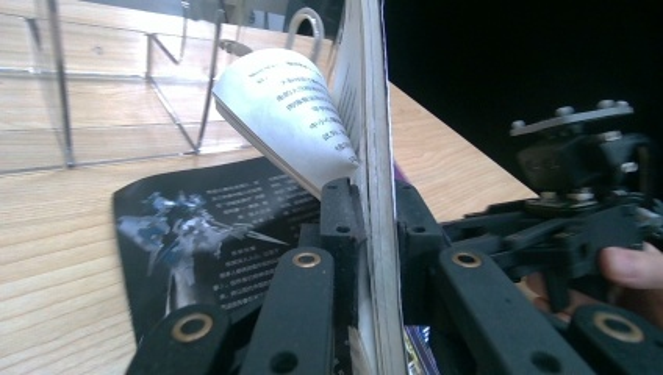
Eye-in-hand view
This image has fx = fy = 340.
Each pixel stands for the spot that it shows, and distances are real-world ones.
Q1. I want to know how far the spot at pixel (177, 275) is from the spot at pixel (355, 235). Roughly is fine.
A1. Estimated: 5 in.

Q2. Estimate the true distance between the spot at pixel (27, 292) and the spot at pixel (35, 142). Roughly is fine.
A2. It comes to 4 in.

Q3. depth of the spot at pixel (361, 61)
Roughly is fine.
A3. The depth is 4 in.

Q4. How far away does the spot at pixel (355, 235) sit from the point where this was shot? Roughly is fine.
A4. I'd estimate 3 in.

Q5. The spot at pixel (27, 292) — depth? Roughly is fine.
A5. 6 in from the camera.

Q6. the depth at the spot at pixel (35, 142)? Roughly is fine.
A6. Its depth is about 8 in.

